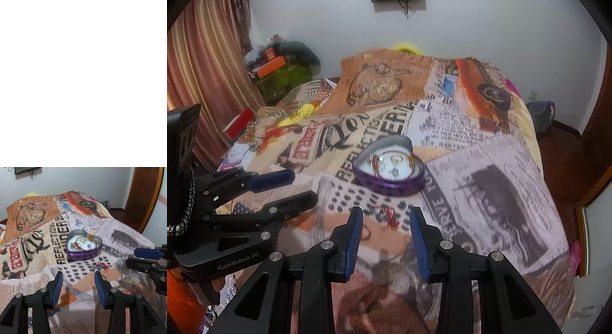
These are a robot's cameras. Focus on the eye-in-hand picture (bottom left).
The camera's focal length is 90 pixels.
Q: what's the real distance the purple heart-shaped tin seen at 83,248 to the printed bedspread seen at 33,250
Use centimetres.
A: 16.9cm
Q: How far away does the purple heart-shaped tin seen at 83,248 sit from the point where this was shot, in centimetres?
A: 22.2cm
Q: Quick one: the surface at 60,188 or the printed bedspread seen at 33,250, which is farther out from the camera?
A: the surface at 60,188
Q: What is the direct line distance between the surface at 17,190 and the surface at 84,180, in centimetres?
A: 109.1cm
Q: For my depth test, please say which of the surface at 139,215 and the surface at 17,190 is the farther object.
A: the surface at 139,215
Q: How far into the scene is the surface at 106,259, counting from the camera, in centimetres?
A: 23.0cm
